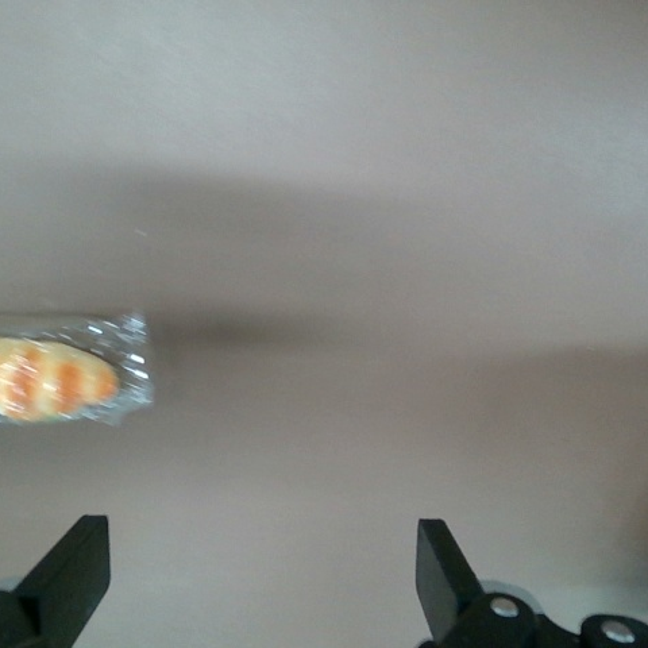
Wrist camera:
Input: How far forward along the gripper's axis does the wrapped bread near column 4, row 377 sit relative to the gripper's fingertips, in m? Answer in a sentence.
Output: Along the gripper's pointing direction, the wrapped bread near column 4, row 377 lies ahead of the fingertips by 0.241 m.
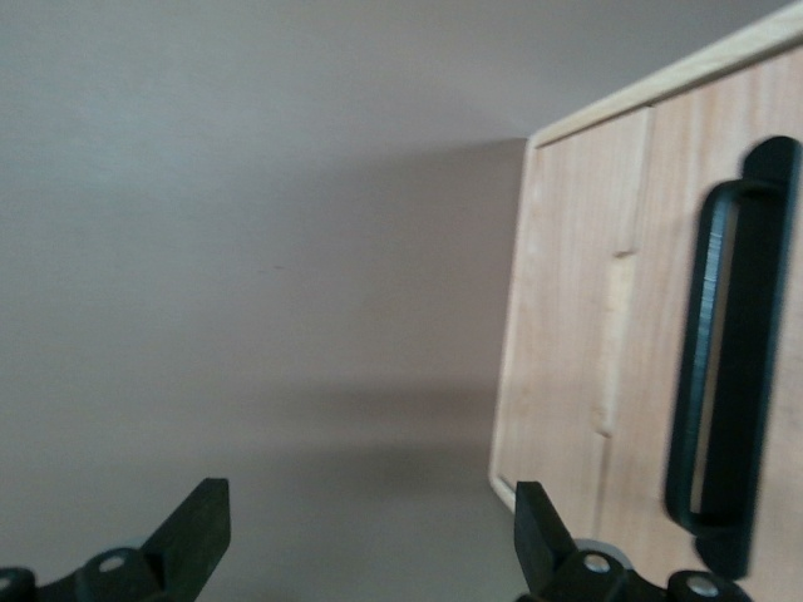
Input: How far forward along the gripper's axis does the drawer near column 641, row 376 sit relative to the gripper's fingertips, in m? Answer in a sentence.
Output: Along the gripper's pointing direction, the drawer near column 641, row 376 lies ahead of the fingertips by 0.125 m.
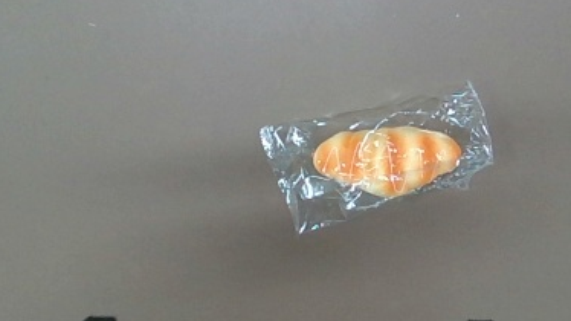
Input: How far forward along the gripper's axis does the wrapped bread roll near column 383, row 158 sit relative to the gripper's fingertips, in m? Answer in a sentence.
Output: Along the gripper's pointing direction, the wrapped bread roll near column 383, row 158 lies ahead of the fingertips by 0.369 m.
